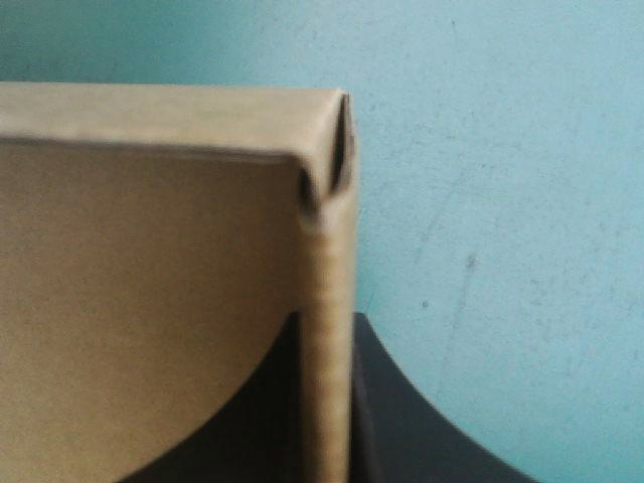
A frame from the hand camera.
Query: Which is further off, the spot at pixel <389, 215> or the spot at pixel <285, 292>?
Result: the spot at pixel <389, 215>
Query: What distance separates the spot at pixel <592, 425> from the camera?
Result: ~11.7 inches
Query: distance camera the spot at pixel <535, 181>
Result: ~11.9 inches
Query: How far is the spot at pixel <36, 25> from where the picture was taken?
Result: ~12.0 inches
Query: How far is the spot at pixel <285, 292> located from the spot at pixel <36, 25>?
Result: ~10.2 inches
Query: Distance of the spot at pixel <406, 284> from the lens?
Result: ~11.8 inches
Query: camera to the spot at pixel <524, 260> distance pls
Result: ~11.8 inches
